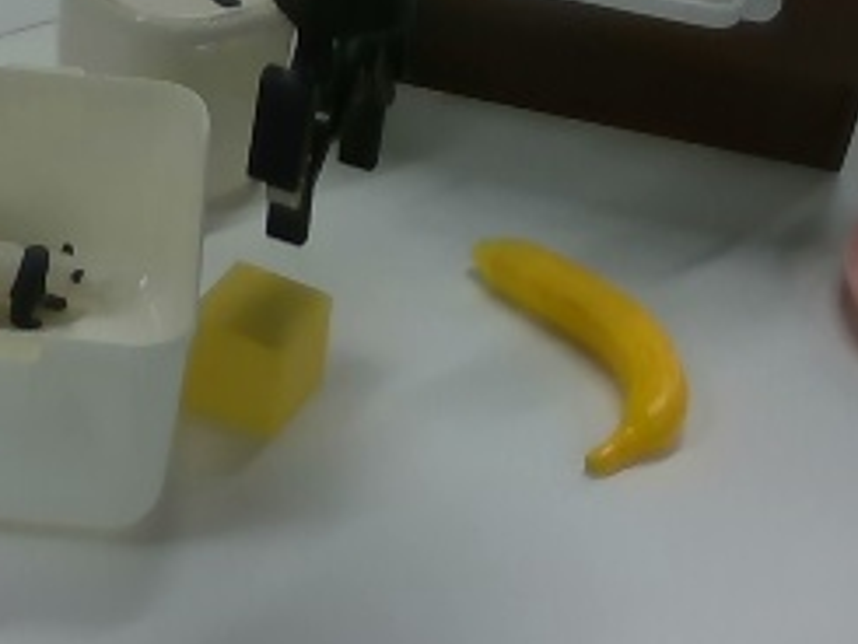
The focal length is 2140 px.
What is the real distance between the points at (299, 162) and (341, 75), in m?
0.05
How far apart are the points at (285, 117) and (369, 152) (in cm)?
12.8
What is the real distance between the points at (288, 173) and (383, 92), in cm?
10.9
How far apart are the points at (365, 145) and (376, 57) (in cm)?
8.2
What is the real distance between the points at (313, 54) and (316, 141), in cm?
4.4
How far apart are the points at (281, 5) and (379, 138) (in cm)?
12.7
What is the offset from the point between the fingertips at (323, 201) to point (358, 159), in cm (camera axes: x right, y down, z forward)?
2.1, -2.2, 3.2
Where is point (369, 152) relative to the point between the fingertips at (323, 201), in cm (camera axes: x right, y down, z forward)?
2.6, -2.6, 2.7
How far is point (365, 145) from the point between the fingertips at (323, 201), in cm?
4.6
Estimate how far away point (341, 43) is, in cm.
103.7
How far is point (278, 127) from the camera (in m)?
1.02
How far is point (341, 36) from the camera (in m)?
1.03
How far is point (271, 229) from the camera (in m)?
1.07
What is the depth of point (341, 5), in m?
1.02
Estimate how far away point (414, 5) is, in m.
1.03
